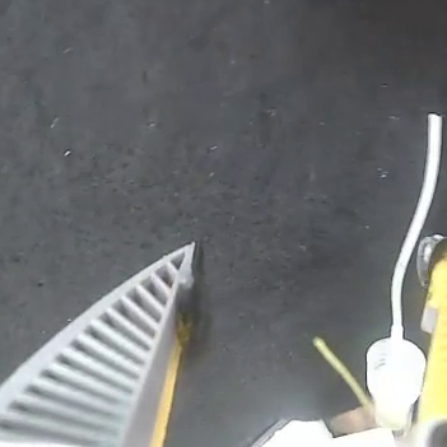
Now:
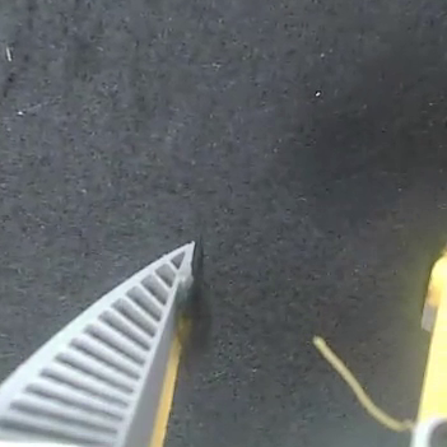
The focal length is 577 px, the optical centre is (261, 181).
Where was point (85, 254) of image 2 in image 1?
out of view
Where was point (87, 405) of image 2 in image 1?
on the gripper
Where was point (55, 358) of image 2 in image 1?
on the gripper
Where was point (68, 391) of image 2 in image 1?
on the gripper
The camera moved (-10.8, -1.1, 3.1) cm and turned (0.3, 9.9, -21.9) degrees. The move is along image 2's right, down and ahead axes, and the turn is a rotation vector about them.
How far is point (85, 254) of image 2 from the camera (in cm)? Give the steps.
In image 1: out of view, so can't triangulate
Depth by eye ≈ 18.3 cm
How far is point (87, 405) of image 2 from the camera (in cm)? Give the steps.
In image 1: it moves with the camera, so can't triangulate
Depth by eye ≈ 8.6 cm
